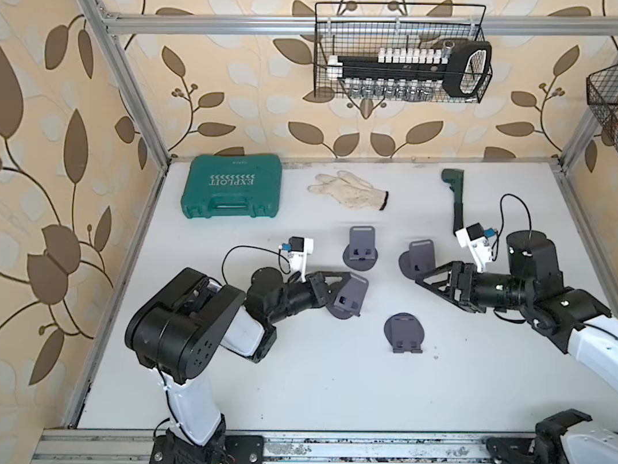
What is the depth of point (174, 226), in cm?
112.2
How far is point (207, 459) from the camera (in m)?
0.664
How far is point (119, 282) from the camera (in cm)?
104.3
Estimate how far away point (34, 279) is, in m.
0.749
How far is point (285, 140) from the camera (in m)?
1.209
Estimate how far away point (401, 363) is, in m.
0.865
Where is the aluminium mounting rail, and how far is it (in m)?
(85, 460), 0.769 m
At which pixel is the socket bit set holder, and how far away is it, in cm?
(454, 69), 84.5 cm
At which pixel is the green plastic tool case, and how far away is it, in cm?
(216, 184), 111.3 cm
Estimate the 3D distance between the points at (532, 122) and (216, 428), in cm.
105.2
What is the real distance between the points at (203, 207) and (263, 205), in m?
0.153
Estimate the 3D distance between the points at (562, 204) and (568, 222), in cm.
6.0
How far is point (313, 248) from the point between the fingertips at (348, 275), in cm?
10.1
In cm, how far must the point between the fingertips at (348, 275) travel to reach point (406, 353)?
19.5
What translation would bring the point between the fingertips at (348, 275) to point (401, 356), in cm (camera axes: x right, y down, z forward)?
10.9, 16.1, -2.1
